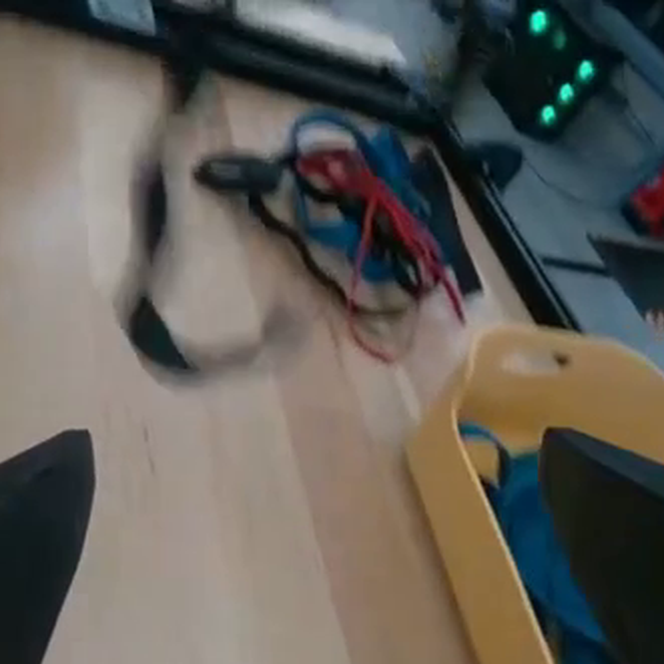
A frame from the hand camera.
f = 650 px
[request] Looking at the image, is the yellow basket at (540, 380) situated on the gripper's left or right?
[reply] To line up with the yellow basket, the gripper must shift right.
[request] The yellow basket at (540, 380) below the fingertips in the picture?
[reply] No.
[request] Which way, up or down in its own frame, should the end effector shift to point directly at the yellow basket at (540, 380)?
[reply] In the tool frame, the vertical direction toward the yellow basket at (540, 380) is down.
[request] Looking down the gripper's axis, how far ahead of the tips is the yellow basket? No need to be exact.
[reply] The approach depth from the fingertips to the yellow basket is about 233 millimetres.
